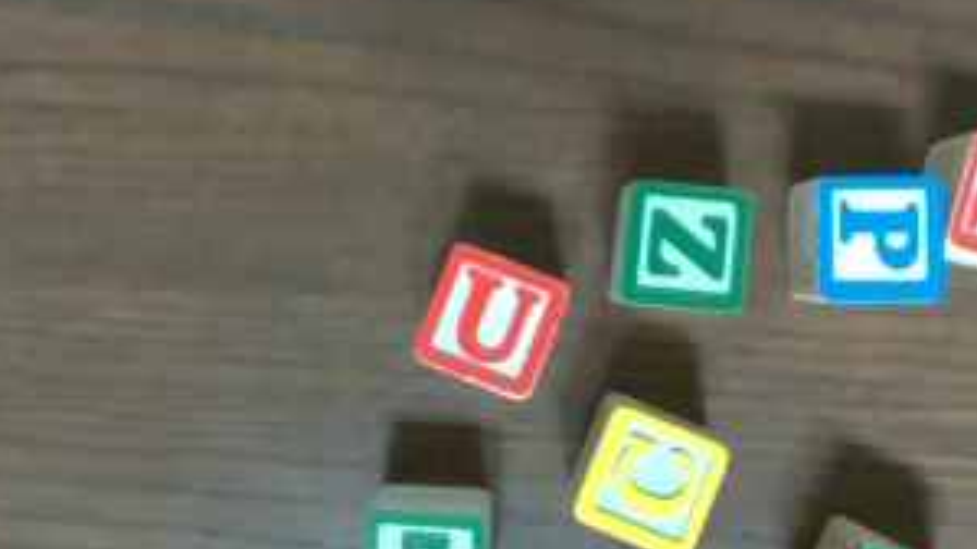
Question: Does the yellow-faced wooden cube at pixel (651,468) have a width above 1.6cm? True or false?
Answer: True

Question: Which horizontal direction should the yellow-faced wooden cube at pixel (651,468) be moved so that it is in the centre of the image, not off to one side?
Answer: left

